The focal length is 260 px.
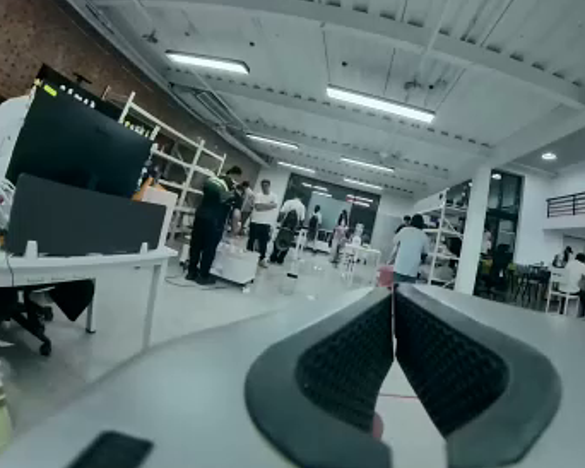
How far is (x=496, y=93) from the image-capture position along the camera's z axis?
1.826 metres

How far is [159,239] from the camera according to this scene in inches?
58.15

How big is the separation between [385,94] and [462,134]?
4.809ft

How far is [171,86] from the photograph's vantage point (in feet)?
14.574

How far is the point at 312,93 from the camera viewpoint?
3481 millimetres

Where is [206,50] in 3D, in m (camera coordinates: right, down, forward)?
(-1.407, -2.426, 3.186)

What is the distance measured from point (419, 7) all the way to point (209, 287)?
371.8 centimetres

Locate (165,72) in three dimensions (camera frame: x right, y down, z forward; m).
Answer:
(-2.568, -2.725, 4.294)

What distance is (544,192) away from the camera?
4349 mm

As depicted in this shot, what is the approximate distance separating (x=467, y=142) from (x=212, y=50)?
13.476ft

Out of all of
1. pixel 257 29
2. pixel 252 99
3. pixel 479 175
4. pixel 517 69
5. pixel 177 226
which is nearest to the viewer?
pixel 517 69

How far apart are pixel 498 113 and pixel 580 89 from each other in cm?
110.1

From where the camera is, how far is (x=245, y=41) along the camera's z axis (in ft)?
8.774

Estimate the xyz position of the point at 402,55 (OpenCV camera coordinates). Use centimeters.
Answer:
(96.9, -171.8, 192.3)

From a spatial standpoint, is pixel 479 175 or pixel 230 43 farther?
pixel 479 175

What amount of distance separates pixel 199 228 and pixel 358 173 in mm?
3207

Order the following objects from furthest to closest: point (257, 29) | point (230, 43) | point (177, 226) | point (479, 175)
point (177, 226)
point (479, 175)
point (230, 43)
point (257, 29)

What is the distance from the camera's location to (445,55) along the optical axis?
1.435 meters

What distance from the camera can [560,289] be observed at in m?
2.788

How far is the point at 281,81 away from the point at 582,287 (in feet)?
19.119

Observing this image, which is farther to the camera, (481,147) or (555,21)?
(481,147)

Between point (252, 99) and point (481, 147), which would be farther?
point (252, 99)

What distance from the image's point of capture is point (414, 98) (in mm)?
2601
